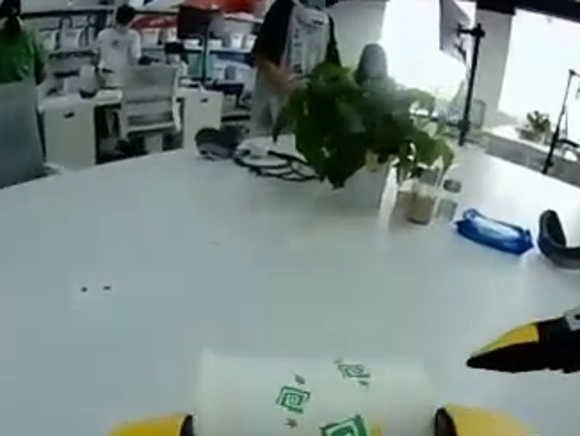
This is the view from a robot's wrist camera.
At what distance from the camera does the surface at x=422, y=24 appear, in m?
5.105

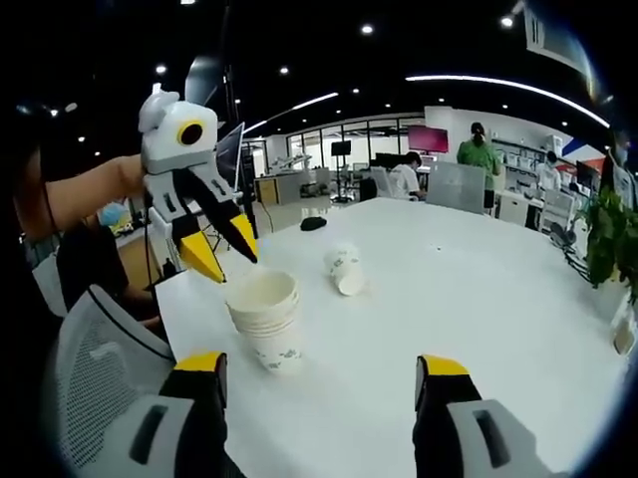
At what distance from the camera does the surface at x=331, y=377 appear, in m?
0.219

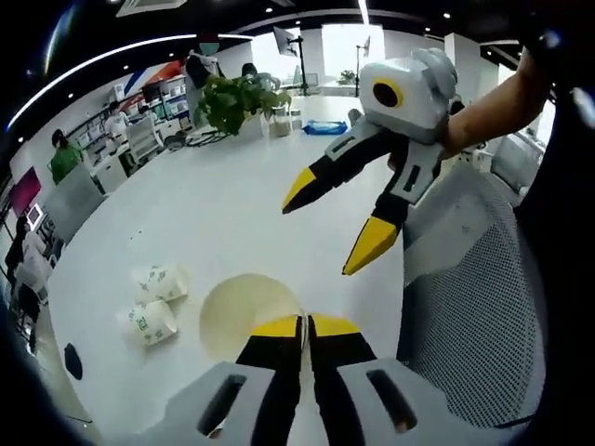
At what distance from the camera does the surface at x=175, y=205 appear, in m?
0.460

